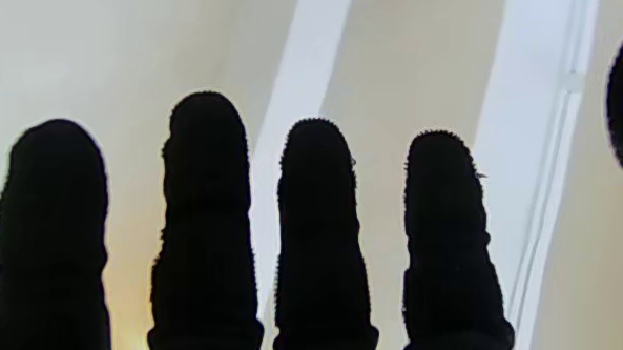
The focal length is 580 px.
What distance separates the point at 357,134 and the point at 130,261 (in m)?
0.247

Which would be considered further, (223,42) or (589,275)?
(589,275)

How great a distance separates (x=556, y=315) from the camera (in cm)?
67.2

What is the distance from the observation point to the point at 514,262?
2.138 feet

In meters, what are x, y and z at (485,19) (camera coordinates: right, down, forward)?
(0.200, -0.178, 0.635)

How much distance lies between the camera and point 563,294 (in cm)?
67.6

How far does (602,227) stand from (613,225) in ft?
0.058

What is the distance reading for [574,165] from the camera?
0.682 metres

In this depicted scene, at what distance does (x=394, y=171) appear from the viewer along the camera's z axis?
23.84 inches

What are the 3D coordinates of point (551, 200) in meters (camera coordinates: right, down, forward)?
(0.286, 0.030, 0.670)

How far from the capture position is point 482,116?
2.095 ft

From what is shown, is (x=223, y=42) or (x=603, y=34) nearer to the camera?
(x=223, y=42)

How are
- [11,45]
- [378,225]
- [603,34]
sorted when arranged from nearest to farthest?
[11,45], [378,225], [603,34]

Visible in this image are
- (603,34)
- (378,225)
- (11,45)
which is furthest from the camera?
(603,34)

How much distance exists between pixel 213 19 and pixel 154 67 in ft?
0.234

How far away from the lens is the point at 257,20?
55.4 centimetres

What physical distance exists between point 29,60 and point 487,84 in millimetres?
462

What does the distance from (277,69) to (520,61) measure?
29.4cm

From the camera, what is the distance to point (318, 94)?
1.891 ft

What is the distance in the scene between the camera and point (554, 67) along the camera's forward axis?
0.670 m

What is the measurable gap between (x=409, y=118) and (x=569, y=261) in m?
0.273

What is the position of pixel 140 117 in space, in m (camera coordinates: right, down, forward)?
(-0.153, -0.053, 0.526)
